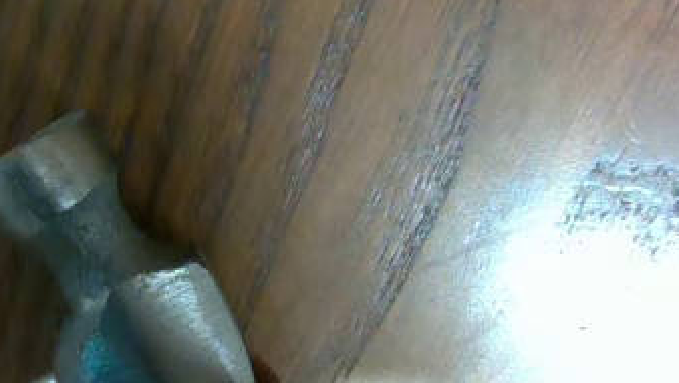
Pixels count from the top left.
The small hammer near <121, 313> has a depth from the camera of 7.9 cm.
The spot at pixel <456, 107> has a depth from the camera of 8.6 cm.
The spot at pixel <262, 210> has a depth from the camera of 8.7 cm.
The spot at pixel <262, 65> has a depth from the camera of 8.2 cm.
The spot at pixel <583, 341> has a depth from the camera of 9.8 cm.
The spot at pixel <526, 325> has a depth from the camera of 9.6 cm.
A string stretched from the small hammer near <121, 313> to the spot at pixel <583, 341> would measure 6.4 cm.
Along the camera's viewing axis, the spot at pixel <597, 371> is 9.9 cm out.
